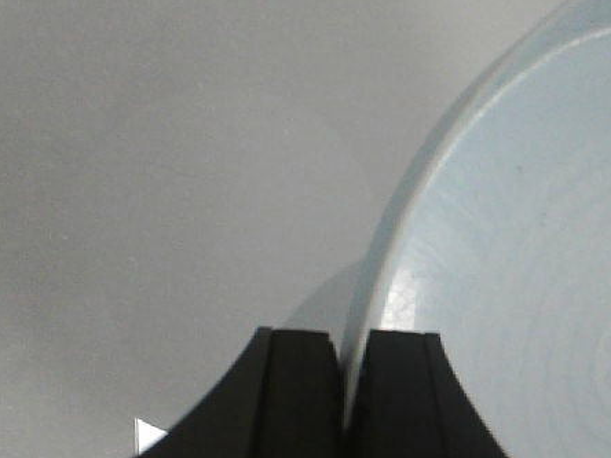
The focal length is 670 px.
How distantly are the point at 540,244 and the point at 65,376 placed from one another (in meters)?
0.140

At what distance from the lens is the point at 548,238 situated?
0.140 meters

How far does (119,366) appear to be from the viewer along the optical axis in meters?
0.209

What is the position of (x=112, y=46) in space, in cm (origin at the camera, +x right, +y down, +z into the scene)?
(-5.6, -5.3, 20.3)

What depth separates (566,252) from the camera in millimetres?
142

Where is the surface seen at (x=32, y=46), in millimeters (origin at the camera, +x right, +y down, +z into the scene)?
(-75, -50, 192)

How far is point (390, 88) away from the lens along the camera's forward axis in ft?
0.827

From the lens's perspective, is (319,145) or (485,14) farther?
(485,14)

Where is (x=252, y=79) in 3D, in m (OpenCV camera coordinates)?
(-0.017, -0.050, 0.225)

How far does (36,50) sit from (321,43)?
9.2 cm

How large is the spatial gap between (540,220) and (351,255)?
4.50 inches

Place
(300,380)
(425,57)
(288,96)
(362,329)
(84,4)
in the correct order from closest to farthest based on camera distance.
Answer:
(300,380)
(362,329)
(84,4)
(288,96)
(425,57)

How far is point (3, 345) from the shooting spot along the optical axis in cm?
19.3

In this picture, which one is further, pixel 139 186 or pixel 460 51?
pixel 460 51

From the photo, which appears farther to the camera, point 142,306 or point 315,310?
point 315,310

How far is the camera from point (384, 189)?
0.253 m

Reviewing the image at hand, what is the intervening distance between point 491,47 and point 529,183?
15.7 cm

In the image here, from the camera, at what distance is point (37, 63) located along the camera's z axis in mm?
193

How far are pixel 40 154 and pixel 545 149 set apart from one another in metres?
0.136

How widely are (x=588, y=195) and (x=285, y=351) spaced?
7.8 centimetres

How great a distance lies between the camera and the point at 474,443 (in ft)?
0.280

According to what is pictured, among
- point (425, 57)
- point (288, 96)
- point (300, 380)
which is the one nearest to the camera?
point (300, 380)

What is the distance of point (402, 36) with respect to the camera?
25.4 cm
